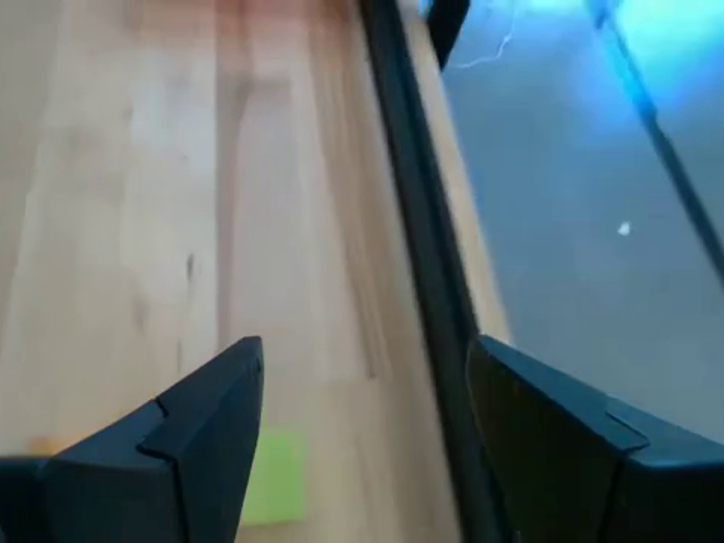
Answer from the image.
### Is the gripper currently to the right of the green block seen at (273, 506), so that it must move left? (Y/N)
Y

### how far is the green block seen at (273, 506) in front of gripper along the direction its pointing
Roughly 0.031 metres ahead of the tips.

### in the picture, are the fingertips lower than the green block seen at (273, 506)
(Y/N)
N.

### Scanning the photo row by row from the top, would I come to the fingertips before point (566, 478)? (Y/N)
Y.

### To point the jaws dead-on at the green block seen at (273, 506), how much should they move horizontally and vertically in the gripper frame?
Move the gripper 0.028 metres to the left and 0.076 metres down.

